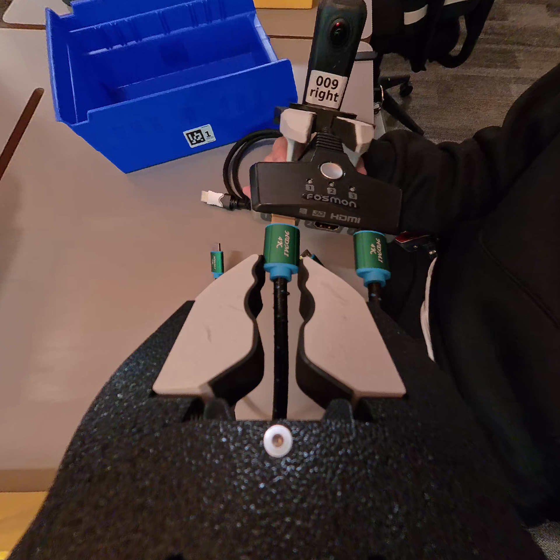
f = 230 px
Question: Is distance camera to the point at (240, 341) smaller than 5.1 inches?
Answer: yes

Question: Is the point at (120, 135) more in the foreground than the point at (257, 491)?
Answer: no

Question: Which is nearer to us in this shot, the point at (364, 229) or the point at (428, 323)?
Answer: the point at (364, 229)

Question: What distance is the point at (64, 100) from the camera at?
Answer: 11.4 inches

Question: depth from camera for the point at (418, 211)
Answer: 12.9 inches

